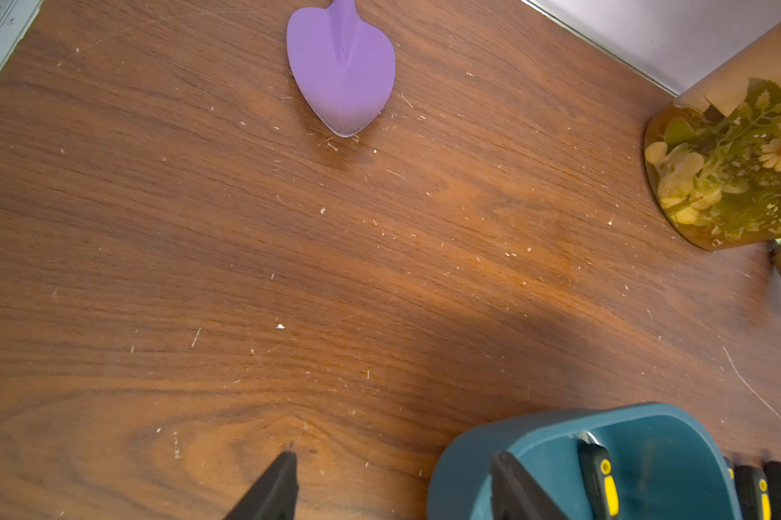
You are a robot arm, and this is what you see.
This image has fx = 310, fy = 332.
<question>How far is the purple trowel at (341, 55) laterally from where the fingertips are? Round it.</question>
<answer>left by 3 centimeters</answer>
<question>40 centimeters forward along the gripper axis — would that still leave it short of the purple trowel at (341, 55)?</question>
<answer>no</answer>
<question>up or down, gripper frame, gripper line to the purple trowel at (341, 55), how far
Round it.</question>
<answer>up by 12 centimeters</answer>
